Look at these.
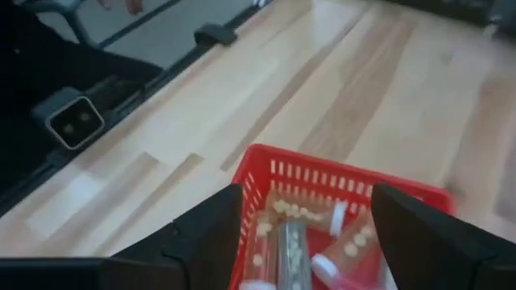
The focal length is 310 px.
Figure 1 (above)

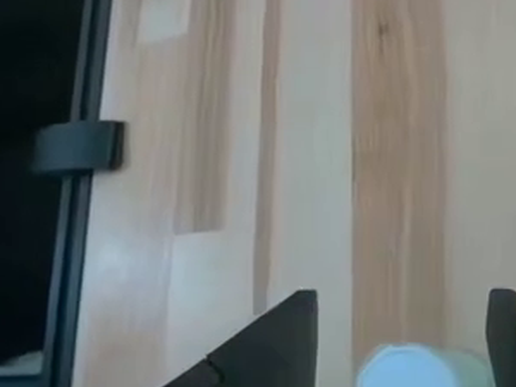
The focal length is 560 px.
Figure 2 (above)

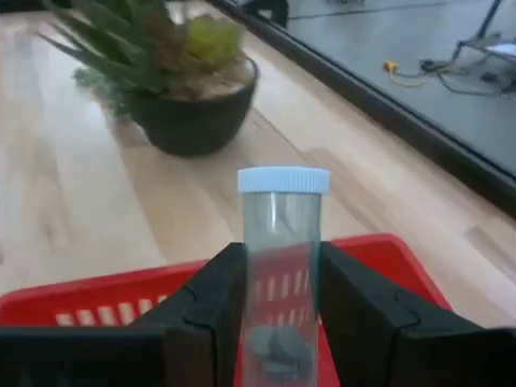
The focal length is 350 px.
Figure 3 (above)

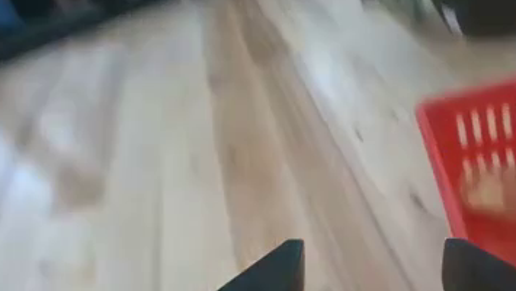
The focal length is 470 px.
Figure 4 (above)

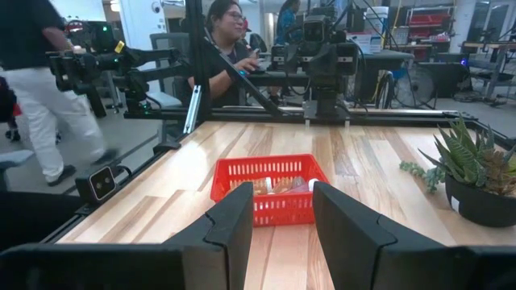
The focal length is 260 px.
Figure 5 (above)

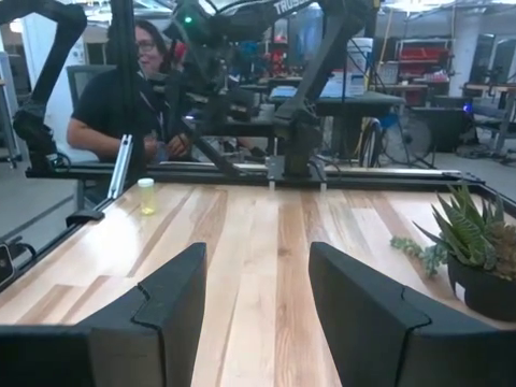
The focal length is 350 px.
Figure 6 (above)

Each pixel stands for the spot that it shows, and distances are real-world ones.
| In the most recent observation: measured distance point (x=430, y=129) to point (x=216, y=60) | 379.0 cm |
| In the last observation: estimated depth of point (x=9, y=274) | 39.4 cm |
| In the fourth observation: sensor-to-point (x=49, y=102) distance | 54.9 cm |
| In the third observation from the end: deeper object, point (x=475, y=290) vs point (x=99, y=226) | point (x=99, y=226) |
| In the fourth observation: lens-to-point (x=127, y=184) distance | 36.5 cm |
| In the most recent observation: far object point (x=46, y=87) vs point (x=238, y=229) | point (x=46, y=87) |
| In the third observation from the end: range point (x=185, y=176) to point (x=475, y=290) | 27.9 cm |
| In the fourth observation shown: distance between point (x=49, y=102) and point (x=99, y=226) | 25.9 cm |
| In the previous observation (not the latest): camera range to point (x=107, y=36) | 72.7 cm |
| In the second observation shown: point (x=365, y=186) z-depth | 22.8 cm |
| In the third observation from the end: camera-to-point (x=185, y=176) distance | 34.4 cm |
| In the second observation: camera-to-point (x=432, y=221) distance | 20.9 cm |
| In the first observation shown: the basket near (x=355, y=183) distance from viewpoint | 23.7 cm |
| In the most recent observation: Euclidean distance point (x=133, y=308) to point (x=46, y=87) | 85.1 cm |
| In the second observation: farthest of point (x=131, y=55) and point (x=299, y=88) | point (x=131, y=55) |
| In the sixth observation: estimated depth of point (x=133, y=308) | 6.2 cm |
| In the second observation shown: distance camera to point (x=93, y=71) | 32.5 cm |
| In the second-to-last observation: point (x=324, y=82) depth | 69.3 cm |
